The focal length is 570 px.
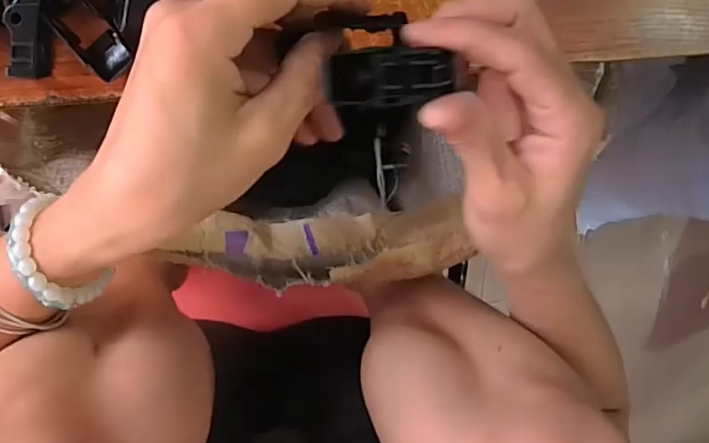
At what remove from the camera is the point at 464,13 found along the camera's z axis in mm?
188

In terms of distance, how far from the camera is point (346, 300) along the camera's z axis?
1.886ft

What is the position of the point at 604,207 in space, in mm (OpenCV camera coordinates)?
(436, -1, 916)

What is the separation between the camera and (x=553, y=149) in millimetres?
195

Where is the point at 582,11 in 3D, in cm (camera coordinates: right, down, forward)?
(13.5, -10.6, 28.8)

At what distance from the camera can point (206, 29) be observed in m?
0.161

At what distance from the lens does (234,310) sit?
0.512 meters

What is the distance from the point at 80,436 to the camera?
0.590ft

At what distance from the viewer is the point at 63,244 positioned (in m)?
0.197

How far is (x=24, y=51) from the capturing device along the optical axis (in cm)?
22.0

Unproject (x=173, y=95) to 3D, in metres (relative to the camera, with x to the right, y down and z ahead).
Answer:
(-0.056, -0.039, 0.166)

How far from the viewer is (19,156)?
0.287 meters
